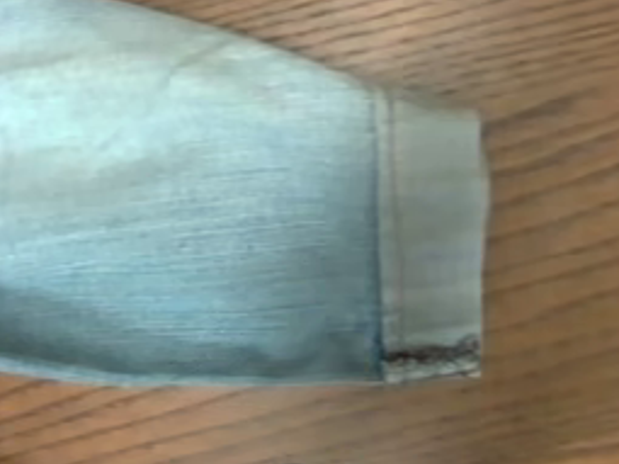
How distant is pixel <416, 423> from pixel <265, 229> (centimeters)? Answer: 8.7
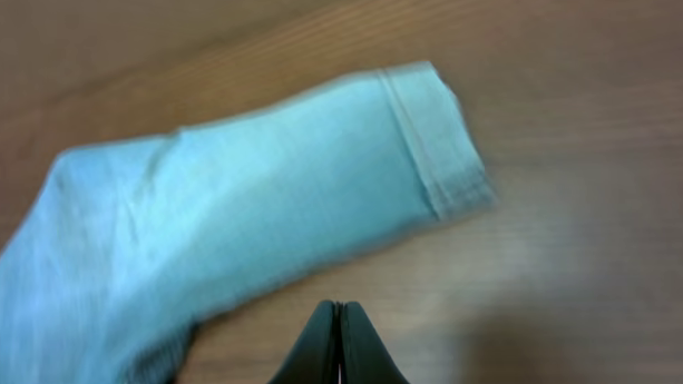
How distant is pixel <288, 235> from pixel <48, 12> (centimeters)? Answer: 31.1
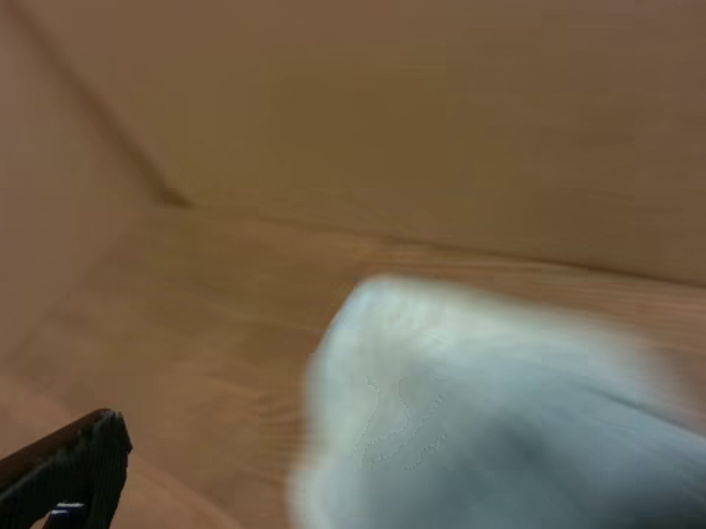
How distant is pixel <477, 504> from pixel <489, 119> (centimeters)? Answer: 34.1
